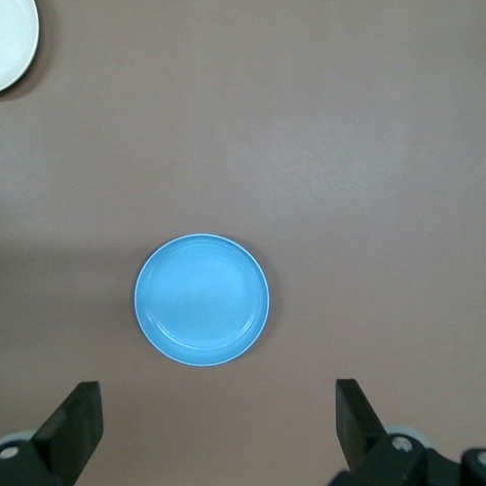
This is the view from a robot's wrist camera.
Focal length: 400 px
Input: Is the blue plate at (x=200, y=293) left or right of the gripper, and by how much?
Output: About 53 millimeters left.
Input: how far away is the blue plate from the camera in this shot
Output: Maybe 599 millimeters.
